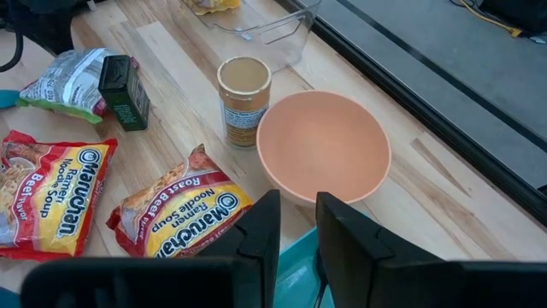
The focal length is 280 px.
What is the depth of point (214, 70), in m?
0.452
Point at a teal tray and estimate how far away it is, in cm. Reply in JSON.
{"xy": [297, 285], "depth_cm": 29.0}
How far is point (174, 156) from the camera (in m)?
0.364
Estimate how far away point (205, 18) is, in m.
0.518
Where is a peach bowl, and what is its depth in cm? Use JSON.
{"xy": [323, 144], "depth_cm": 37.0}
